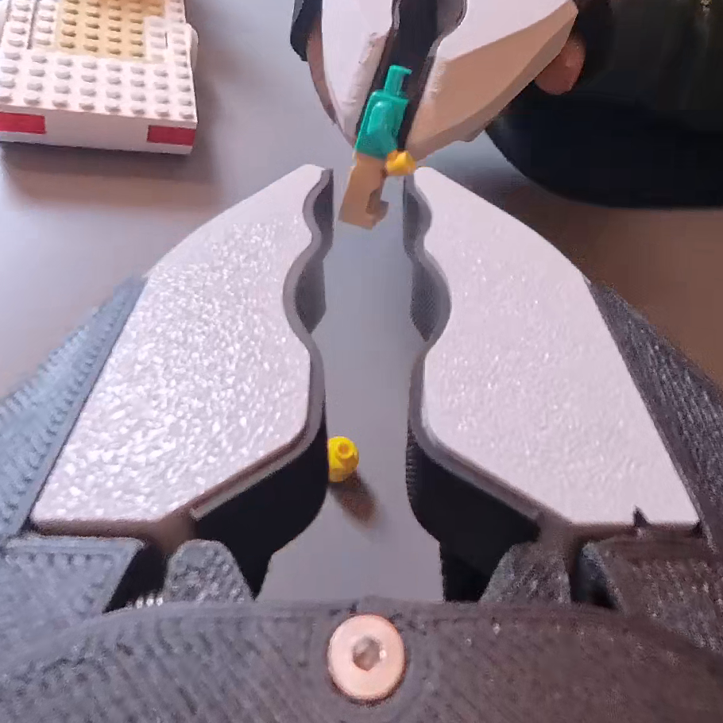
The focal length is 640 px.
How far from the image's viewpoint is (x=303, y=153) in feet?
0.839

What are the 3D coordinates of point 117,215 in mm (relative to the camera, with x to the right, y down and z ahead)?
(-82, -51, 210)

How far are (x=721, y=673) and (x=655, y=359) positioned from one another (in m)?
0.038

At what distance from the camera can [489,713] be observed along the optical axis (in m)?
0.054

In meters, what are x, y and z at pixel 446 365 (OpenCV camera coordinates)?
(0.011, -0.001, 0.083)

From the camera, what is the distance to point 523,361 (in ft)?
0.272

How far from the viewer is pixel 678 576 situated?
6.5 centimetres

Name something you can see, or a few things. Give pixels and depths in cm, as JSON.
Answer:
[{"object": "headless minifigure", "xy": [383, 121], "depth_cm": 12.3}, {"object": "tan legs", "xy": [364, 195], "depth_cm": 13.1}]

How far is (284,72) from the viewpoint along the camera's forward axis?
11.11 inches

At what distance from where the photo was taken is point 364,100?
13.3 centimetres

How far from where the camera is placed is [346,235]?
9.37 inches

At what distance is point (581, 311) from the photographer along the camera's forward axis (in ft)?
0.294
